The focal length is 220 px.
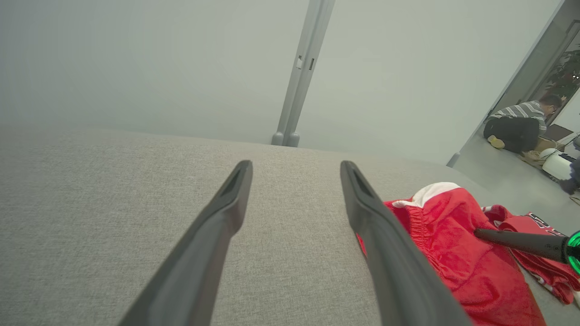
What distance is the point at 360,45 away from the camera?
0.670m

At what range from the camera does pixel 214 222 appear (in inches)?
2.97

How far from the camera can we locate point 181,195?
0.247 metres

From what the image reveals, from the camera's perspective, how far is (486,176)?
1650 mm

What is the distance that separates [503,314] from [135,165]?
431 millimetres

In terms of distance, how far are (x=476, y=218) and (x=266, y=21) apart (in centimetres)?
59.0

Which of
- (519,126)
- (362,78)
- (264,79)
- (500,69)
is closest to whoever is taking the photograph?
(264,79)

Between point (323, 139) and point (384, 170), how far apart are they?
413 mm

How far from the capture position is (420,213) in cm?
26.1

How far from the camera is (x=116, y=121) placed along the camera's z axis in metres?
0.579

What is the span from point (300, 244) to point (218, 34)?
1.764 ft

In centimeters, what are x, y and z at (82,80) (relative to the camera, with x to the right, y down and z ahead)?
(-50.2, -18.3, 50.3)

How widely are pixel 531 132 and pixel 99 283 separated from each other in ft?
11.246

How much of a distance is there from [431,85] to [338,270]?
2.870 ft

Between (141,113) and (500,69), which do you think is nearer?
(141,113)

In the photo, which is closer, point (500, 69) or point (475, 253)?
point (475, 253)

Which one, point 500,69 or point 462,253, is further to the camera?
point 500,69

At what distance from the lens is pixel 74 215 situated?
19.2 cm

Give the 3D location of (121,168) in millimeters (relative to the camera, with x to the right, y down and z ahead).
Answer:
(-203, 14, 257)

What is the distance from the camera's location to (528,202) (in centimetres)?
146.9

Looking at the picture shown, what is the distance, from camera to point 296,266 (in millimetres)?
210

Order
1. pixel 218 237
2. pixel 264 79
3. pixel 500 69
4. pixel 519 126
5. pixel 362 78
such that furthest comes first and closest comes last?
pixel 519 126 → pixel 500 69 → pixel 362 78 → pixel 264 79 → pixel 218 237

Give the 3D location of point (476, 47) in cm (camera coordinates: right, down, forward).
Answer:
(68.7, -40.4, 79.0)
